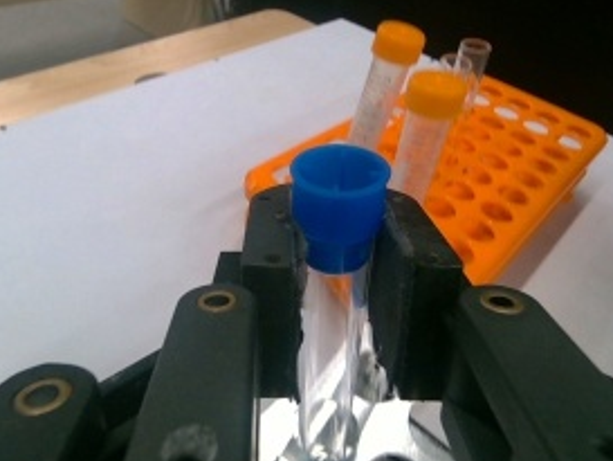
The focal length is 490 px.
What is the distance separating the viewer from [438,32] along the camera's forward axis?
114.7 centimetres

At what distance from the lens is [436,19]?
1138 mm

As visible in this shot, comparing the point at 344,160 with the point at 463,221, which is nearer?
the point at 344,160

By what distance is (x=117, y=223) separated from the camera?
0.28 meters

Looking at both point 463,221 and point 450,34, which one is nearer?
point 463,221

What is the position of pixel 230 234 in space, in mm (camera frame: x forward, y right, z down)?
(285, -45, 3)

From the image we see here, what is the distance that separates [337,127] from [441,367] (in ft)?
0.76

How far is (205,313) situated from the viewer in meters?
0.07

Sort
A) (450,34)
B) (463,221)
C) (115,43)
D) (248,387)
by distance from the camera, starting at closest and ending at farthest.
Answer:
(248,387) → (463,221) → (450,34) → (115,43)

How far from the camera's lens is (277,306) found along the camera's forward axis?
0.261 ft

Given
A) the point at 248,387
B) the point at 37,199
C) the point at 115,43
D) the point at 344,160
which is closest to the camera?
the point at 248,387

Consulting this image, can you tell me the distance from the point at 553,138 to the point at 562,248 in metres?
0.07

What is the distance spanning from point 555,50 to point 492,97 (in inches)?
30.03

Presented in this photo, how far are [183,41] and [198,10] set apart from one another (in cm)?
132.8

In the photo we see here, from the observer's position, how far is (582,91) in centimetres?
97.7

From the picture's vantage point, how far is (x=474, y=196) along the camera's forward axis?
267 millimetres

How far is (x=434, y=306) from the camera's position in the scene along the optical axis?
81 millimetres

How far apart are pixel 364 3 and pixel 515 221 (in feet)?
3.80

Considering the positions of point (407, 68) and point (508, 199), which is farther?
point (508, 199)

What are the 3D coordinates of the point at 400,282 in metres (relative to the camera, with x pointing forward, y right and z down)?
(0.082, 0.015, 0.009)

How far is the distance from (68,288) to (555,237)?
0.986ft

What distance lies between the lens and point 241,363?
60mm

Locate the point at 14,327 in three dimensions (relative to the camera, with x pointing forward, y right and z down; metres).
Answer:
(0.219, -0.136, 0.045)
